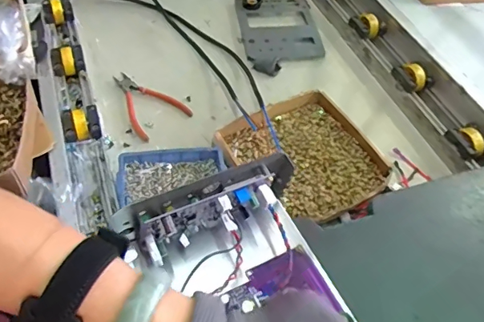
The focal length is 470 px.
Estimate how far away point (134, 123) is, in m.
0.778
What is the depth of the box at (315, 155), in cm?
70.6
